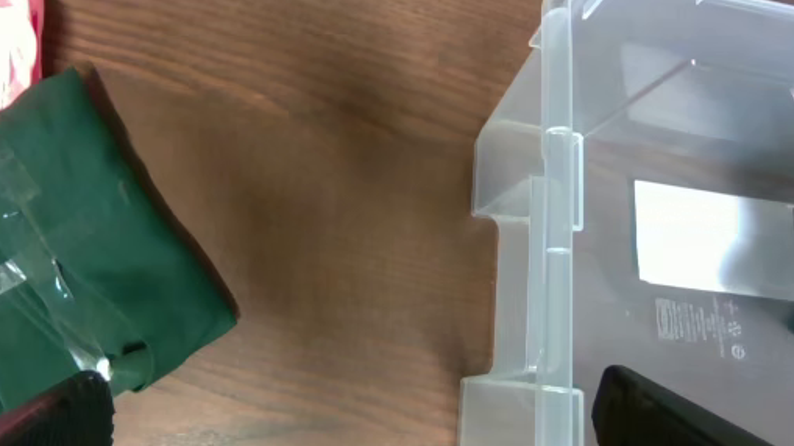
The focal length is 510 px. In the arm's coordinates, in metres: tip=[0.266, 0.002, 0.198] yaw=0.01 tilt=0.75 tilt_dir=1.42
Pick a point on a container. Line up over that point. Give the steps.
Container: at (673, 92)
Spot straight below the gripper: (286, 372)
Offset right in the picture ≈ 0.220 m
Offset up in the picture ≈ 0.161 m
Picture right, in the arm's axes = (cos(yaw), sin(yaw)) = (cos(0.01), sin(0.01)) = (1.000, 0.010)
Picture up, in the arm's axes = (-sin(yaw), cos(yaw)) = (-0.010, 1.000)
Move = offset right × picture right + offset up × picture up = 0.220 × (1.000, 0.010) + 0.161 × (-0.010, 1.000) = (0.218, 0.163) m
New position = tip + move = (0.266, 0.002) + (0.218, 0.163) = (0.484, 0.165) m
Distance to move = √(0.218² + 0.163²) = 0.272 m
Already lined up (within 0.02 m)? 0.272 ≥ 0.02, so no
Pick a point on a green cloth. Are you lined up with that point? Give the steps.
Green cloth: at (24, 197)
Spot straight below the gripper: (286, 372)
Offset right in the picture ≈ -0.136 m
Offset up in the picture ≈ 0.083 m
Picture right, in the arm's axes = (cos(yaw), sin(yaw)) = (cos(0.01), sin(0.01)) = (1.000, 0.010)
Picture up, in the arm's axes = (-sin(yaw), cos(yaw)) = (-0.010, 1.000)
Move = offset right × picture right + offset up × picture up = -0.136 × (1.000, 0.010) + 0.083 × (-0.010, 1.000) = (-0.137, 0.082) m
New position = tip + move = (0.266, 0.002) + (-0.137, 0.082) = (0.129, 0.084) m
Distance to move = √((-0.137)² + 0.082²) = 0.160 m
Lined up (within 0.02 m)? 0.160 ≥ 0.02, so no
